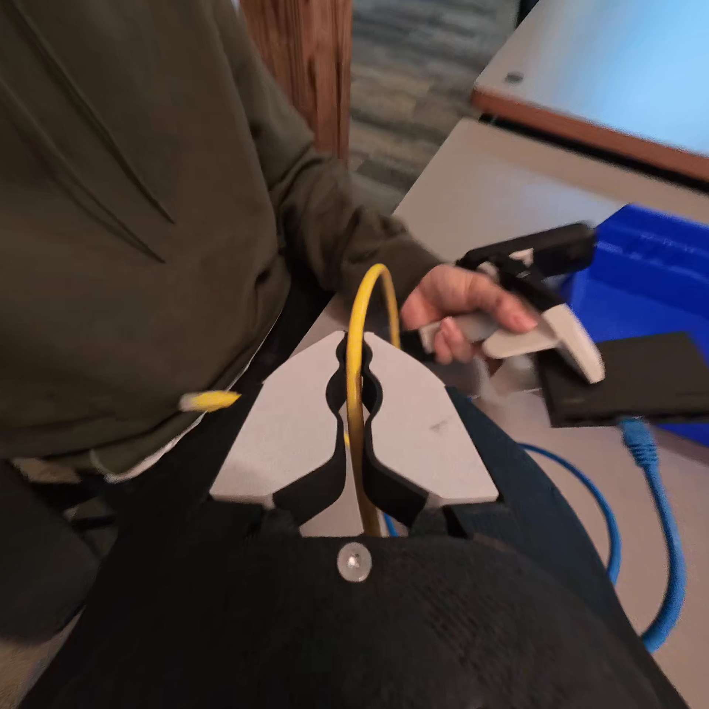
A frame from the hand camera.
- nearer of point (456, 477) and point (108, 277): Point (456, 477).
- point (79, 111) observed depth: 8.1 inches.
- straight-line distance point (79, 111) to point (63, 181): 1.9 inches.
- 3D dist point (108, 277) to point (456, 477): 11.5 inches.
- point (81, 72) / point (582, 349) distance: 15.0 inches.
